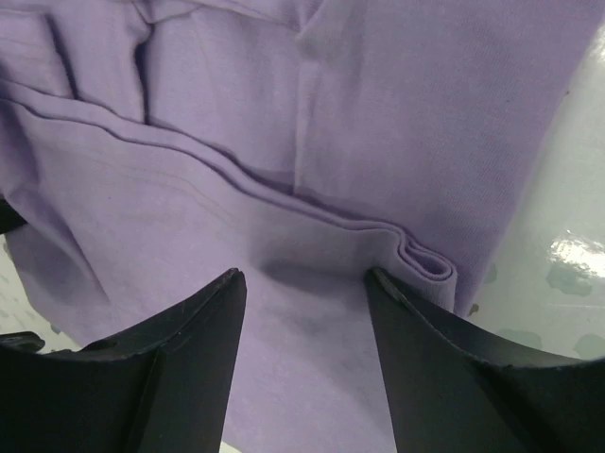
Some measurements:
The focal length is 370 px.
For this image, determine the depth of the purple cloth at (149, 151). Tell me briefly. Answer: 16.8 cm, roughly.
